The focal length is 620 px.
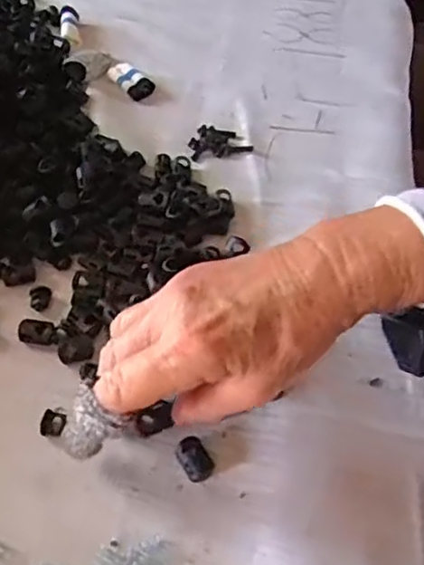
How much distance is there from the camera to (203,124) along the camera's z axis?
45.9 centimetres

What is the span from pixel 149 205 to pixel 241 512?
7.26 inches

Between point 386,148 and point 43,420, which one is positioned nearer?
point 43,420

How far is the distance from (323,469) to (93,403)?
119mm

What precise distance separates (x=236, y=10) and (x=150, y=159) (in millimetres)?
206

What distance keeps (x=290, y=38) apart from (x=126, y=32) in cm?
14.7

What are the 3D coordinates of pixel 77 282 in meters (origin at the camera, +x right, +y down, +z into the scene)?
(-0.083, -0.002, 0.380)

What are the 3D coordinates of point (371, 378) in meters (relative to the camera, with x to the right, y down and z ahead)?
(0.085, 0.050, 0.354)

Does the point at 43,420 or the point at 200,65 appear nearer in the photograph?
the point at 43,420

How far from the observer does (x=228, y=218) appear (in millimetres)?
400

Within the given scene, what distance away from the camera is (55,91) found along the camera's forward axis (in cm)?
45.5

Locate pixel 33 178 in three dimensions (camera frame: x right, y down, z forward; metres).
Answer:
(-0.117, -0.069, 0.396)

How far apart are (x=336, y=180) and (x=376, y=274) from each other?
0.519ft

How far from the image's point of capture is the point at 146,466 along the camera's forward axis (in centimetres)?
32.8

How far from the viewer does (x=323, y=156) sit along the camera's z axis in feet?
1.442

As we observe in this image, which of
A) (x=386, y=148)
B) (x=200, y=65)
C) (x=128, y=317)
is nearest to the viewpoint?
(x=128, y=317)

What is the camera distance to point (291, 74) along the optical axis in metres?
0.494

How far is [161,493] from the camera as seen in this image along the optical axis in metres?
0.322

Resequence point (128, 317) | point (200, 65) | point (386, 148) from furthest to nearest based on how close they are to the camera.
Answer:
1. point (200, 65)
2. point (386, 148)
3. point (128, 317)

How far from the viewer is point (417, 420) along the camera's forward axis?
13.63 inches

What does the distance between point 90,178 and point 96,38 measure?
18.7 cm

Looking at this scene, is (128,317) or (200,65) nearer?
(128,317)

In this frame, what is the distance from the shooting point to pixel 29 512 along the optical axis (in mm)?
313
